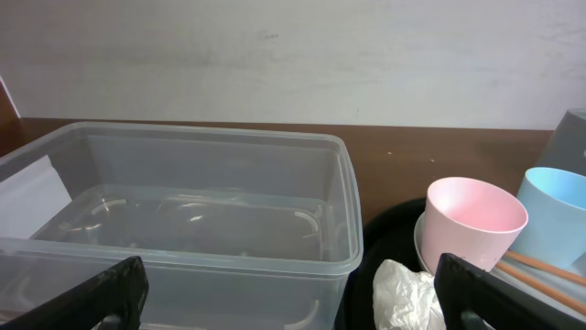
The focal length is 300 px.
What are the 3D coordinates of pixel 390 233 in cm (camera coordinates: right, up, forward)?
(11.3, -7.9, 34.6)

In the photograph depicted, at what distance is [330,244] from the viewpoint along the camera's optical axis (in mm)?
319

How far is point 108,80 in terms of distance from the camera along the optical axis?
0.58 meters

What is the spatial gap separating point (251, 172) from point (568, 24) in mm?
632

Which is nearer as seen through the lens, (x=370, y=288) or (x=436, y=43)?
(x=370, y=288)

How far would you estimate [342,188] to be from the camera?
252 mm

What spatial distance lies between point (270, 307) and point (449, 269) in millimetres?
168

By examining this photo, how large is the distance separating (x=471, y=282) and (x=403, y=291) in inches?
5.96

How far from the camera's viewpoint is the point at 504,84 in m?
0.59

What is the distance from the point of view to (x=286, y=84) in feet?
1.92

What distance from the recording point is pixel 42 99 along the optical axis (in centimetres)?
59.4

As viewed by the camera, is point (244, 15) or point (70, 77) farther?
point (70, 77)

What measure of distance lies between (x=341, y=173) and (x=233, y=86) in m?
0.39

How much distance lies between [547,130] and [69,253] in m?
0.84

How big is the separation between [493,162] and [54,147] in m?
0.63

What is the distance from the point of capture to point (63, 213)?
0.34 m

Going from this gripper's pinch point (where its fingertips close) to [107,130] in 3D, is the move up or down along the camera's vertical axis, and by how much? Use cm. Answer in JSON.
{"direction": "up", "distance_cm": 7.4}

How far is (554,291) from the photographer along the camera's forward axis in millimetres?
261

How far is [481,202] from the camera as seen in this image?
271 millimetres

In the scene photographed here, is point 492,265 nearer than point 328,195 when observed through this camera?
Yes

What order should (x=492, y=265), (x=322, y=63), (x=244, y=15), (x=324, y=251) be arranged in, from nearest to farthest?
(x=492, y=265) → (x=324, y=251) → (x=244, y=15) → (x=322, y=63)

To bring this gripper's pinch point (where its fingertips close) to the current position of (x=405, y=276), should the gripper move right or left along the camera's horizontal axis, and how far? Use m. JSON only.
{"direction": "right", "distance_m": 0.085}

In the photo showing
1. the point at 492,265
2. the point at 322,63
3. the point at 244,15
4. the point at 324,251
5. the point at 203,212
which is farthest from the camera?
the point at 322,63

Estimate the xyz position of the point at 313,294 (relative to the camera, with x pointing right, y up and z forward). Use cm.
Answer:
(1.3, -8.6, 19.8)

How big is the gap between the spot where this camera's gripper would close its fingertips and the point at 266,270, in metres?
0.08

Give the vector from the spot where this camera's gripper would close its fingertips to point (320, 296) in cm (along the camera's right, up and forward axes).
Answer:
(1.9, -5.4, 10.5)

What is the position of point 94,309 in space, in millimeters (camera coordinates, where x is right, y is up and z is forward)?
(-48, -34, 70)
